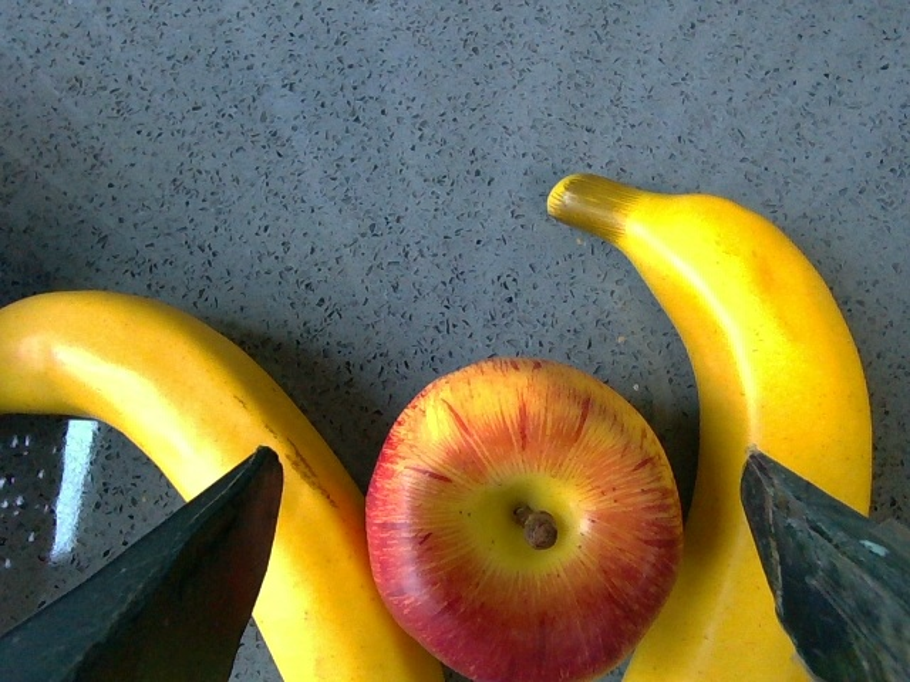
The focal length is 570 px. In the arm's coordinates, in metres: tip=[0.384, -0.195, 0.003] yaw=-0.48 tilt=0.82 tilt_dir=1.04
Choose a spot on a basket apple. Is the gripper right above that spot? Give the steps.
Basket apple: pixel (526, 515)
Spot straight below the gripper: (492, 472)
Gap right in the picture ~ 0.009 m
Gap up in the picture ~ -0.009 m
Picture right, in the arm's axes = (cos(yaw), sin(yaw)) = (cos(-0.48), sin(-0.48)) = (0.887, -0.462)
Picture up, in the arm's axes = (-sin(yaw), cos(yaw)) = (0.462, 0.887)
Move = gap right * picture right + gap up * picture up = 0.009 * (0.887, -0.462) + (-0.009) * (0.462, 0.887) = (0.004, -0.012) m
New position = tip + move = (0.384, -0.195) + (0.004, -0.012) = (0.388, -0.207) m
Length of the move = sqrt(0.004**2 + (-0.012)**2) = 0.013 m
Lined up (within 0.02 m)? 0.013 < 0.02, so yes
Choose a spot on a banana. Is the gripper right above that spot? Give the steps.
Banana: pixel (754, 313)
Spot straight below the gripper: (492, 472)
Gap right in the picture ~ 0.076 m
Gap up in the picture ~ 0.046 m
Picture right, in the arm's axes = (cos(yaw), sin(yaw)) = (cos(-0.48), sin(-0.48)) = (0.887, -0.462)
Picture up, in the arm's axes = (-sin(yaw), cos(yaw)) = (0.462, 0.887)
Move = gap right * picture right + gap up * picture up = 0.076 * (0.887, -0.462) + 0.046 * (0.462, 0.887) = (0.089, 0.006) m
New position = tip + move = (0.384, -0.195) + (0.089, 0.006) = (0.473, -0.189) m
Length of the move = sqrt(0.089**2 + 0.006**2) = 0.089 m
Lined up (within 0.02 m)? 0.089 >= 0.02, so no
